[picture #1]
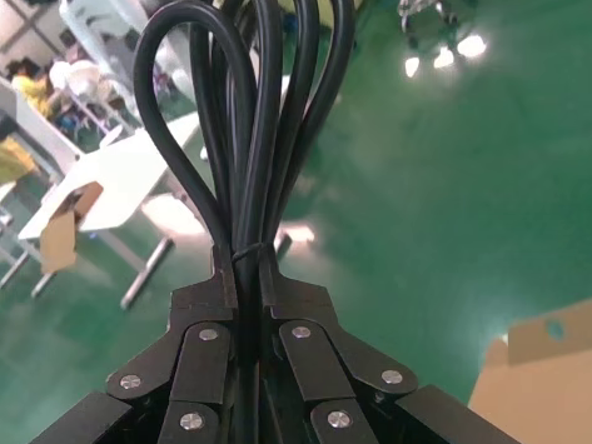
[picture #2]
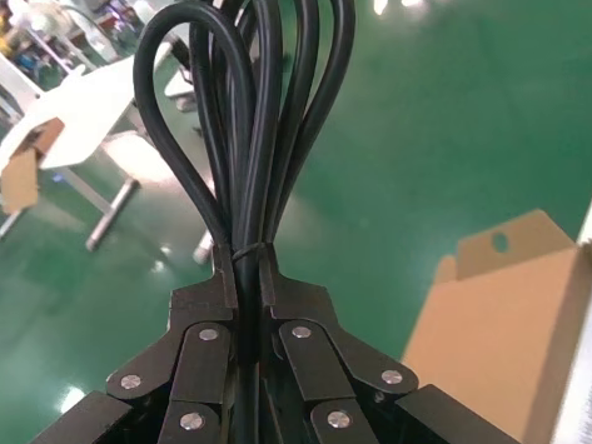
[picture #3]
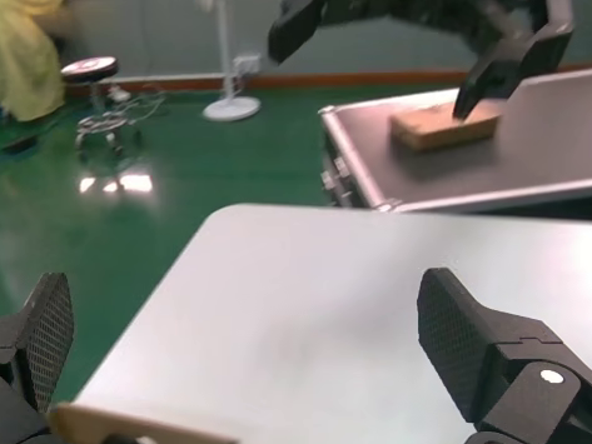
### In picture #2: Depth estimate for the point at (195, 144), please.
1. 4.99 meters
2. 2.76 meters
2. 2.76 meters

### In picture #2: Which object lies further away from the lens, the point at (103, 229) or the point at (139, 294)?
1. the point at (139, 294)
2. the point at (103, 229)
2. the point at (103, 229)

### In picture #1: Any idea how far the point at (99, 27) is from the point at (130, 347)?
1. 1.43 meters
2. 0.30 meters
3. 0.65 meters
1. 1.43 meters

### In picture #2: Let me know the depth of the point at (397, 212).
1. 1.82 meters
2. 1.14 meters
1. 1.82 meters

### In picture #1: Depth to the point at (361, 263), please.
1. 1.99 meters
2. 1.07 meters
1. 1.99 meters

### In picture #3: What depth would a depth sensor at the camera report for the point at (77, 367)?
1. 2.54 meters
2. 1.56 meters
2. 1.56 meters

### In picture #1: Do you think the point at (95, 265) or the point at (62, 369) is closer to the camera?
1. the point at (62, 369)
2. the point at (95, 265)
1. the point at (62, 369)

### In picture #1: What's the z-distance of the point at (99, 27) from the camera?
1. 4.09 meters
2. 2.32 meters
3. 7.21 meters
2. 2.32 meters

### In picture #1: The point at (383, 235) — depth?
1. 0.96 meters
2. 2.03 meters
2. 2.03 meters

